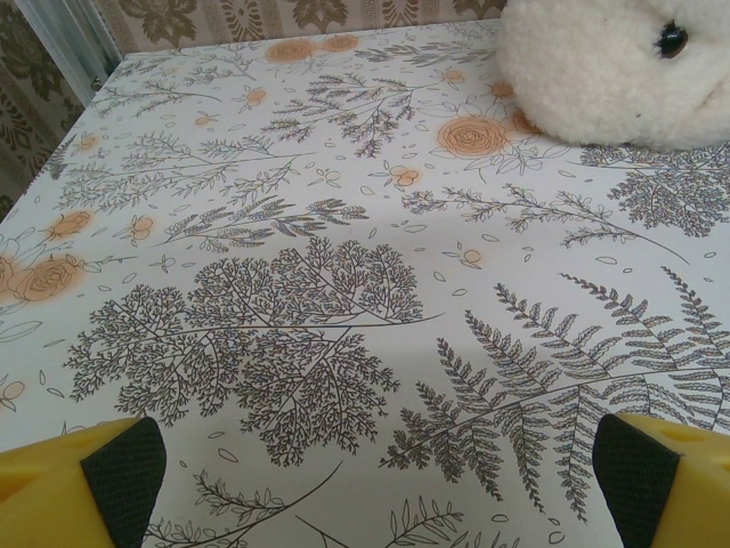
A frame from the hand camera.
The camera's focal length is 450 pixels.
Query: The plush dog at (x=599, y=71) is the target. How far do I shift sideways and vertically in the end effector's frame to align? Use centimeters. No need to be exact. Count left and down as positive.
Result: (-10, -7)
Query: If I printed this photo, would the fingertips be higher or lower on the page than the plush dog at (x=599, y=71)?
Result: lower
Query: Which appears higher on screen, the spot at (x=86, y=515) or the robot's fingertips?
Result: the robot's fingertips
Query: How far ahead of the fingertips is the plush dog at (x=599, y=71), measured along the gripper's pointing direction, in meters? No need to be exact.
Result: 0.15
